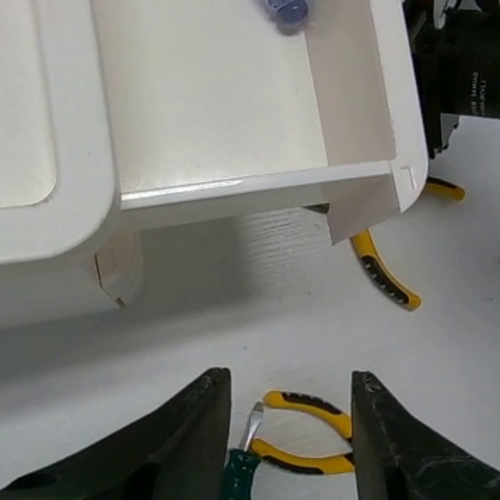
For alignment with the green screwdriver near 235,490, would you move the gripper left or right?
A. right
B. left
B.

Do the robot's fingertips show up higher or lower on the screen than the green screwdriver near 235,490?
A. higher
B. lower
A.

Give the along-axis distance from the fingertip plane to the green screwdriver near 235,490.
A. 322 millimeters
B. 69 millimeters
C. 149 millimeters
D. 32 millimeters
B.

